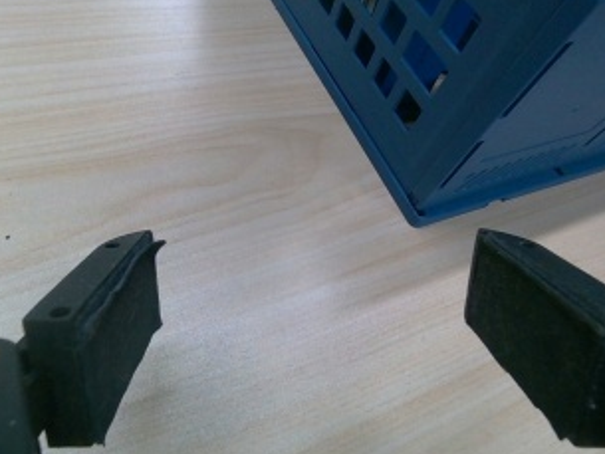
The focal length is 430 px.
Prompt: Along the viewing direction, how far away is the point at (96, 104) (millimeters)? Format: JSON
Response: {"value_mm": 167}

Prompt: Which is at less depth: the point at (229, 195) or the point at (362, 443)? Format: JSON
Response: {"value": "point at (362, 443)"}

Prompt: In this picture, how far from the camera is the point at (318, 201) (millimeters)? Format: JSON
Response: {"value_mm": 170}

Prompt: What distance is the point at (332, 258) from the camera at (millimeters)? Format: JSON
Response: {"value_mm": 159}

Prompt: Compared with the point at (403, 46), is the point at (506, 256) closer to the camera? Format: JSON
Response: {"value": true}

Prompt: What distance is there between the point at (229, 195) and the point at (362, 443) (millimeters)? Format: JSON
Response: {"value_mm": 94}

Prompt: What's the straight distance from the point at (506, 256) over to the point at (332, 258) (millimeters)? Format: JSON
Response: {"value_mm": 78}

